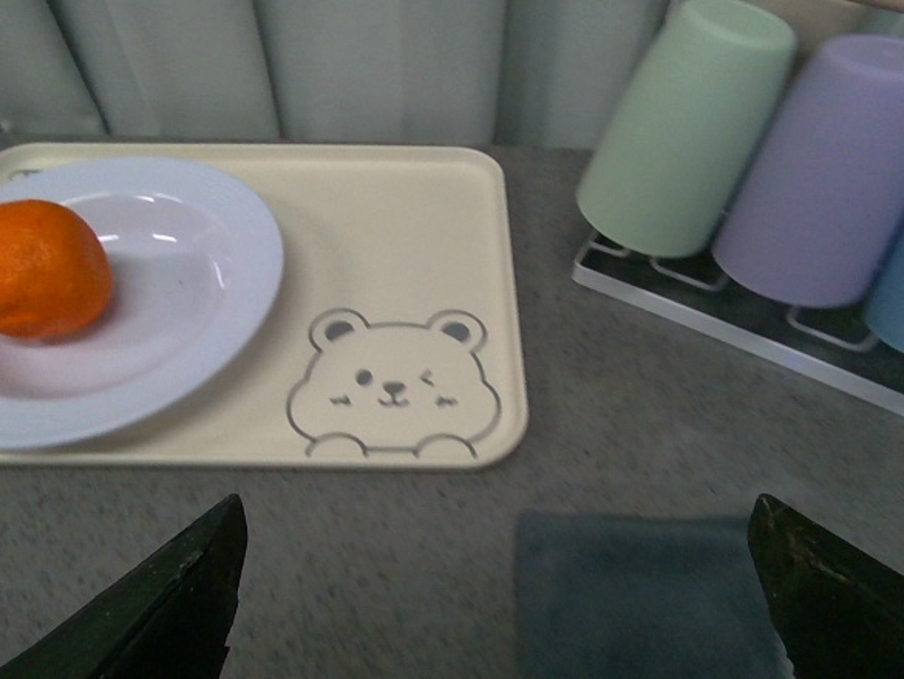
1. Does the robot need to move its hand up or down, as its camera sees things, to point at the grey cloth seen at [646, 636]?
down
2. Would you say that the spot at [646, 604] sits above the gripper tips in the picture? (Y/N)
N.
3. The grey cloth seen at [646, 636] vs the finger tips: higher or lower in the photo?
Lower.
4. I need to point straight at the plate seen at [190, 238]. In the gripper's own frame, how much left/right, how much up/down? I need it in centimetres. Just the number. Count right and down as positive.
-17.2, 5.8
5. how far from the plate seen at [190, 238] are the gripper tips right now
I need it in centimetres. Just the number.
37.3
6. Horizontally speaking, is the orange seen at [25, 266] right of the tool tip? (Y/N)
N.
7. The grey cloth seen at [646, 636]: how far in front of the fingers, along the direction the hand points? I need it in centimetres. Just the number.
9.1
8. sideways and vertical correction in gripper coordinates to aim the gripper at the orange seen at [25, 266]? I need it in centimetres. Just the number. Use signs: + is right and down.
-21.9, 4.0
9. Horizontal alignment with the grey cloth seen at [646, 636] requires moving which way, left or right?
right
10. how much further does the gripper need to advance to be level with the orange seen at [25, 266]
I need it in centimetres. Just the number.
22.3
